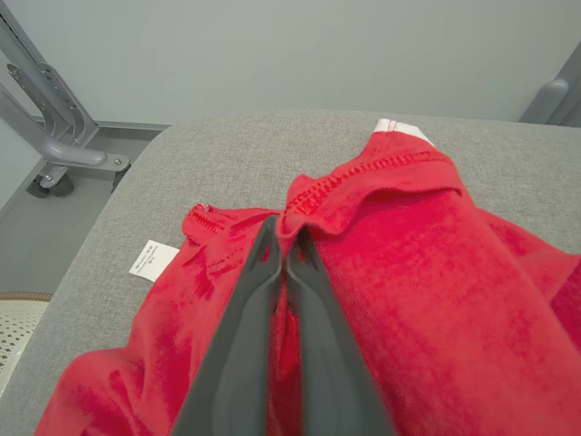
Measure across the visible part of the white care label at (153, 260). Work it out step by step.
True size ≈ 2.5 cm
Endpoints: (143, 277), (164, 244)
Apparent size = sqrt((164 - 143)^2 + (277 - 244)^2) = 39 px
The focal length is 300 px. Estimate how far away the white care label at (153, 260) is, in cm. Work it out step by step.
Distance = focal length * true size / apparent size = 300 * 2.5 / 39 = 19.2 cm
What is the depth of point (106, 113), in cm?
73.4
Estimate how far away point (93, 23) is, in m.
0.53
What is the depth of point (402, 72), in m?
0.50
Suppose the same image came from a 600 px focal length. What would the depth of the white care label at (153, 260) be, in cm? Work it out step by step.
Distance = focal length * true size / apparent size = 600 * 2.5 / 39 = 38.5 cm
